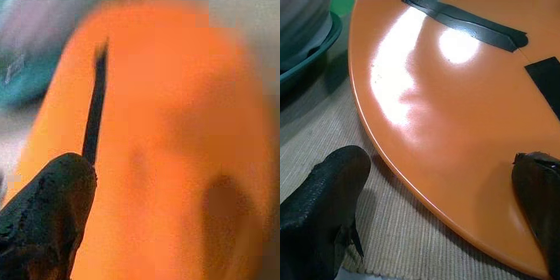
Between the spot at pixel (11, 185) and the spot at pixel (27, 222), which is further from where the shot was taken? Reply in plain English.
In terms of distance to the camera, between the spot at pixel (27, 222) and the spot at pixel (11, 185) the larger belongs to the spot at pixel (11, 185).
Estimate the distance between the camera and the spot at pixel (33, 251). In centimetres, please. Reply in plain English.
The spot at pixel (33, 251) appears at a camera distance of 6.3 cm.
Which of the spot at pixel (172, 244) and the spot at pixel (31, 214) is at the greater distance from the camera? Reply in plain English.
Of the spot at pixel (172, 244) and the spot at pixel (31, 214), the more remote from the camera is the spot at pixel (172, 244).
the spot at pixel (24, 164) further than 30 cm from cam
Nope
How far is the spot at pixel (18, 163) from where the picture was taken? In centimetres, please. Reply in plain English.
The spot at pixel (18, 163) has a depth from the camera of 26.7 cm.
